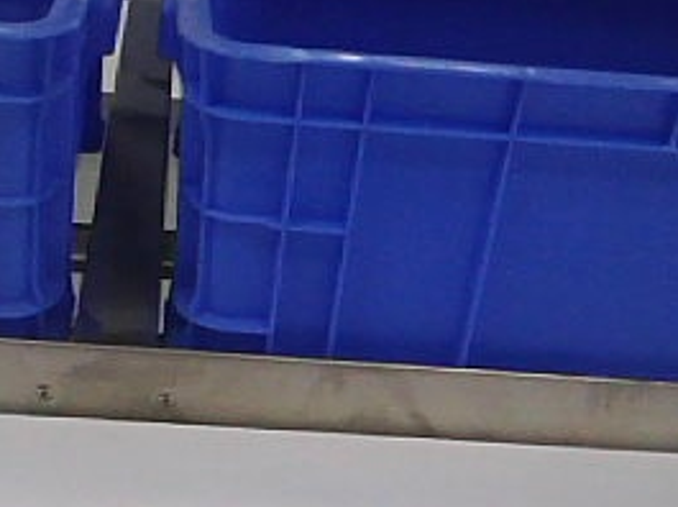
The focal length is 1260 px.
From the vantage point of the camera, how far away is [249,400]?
59.3cm

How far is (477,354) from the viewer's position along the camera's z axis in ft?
1.991

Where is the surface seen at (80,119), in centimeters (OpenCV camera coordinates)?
(-12.0, -6.3, 58.6)

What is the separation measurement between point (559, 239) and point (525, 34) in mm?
305

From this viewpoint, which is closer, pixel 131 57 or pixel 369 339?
pixel 369 339

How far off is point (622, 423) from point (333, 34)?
1.134 feet

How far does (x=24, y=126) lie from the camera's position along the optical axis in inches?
20.94

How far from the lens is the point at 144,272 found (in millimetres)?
646

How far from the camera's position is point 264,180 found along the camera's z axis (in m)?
0.555

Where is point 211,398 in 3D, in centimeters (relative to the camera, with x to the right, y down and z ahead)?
(-6.0, 6.8, 59.0)

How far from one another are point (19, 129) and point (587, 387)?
288 millimetres

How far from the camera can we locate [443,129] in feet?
1.786

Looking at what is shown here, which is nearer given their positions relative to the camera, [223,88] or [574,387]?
[223,88]

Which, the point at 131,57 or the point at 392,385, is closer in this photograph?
the point at 392,385

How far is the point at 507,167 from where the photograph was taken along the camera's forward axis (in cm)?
55.5

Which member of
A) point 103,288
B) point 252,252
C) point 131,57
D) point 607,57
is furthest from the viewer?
point 131,57

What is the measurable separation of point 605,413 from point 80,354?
0.825ft

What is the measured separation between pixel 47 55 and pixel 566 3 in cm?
42.5

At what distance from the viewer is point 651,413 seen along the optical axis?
0.615 metres

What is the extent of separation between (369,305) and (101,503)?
15.9cm

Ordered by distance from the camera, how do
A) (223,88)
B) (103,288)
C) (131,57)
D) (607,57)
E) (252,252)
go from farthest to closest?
(131,57) > (607,57) > (103,288) > (252,252) > (223,88)

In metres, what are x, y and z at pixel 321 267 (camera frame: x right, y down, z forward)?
(-0.008, 0.006, 0.578)

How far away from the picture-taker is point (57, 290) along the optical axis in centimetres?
59.0
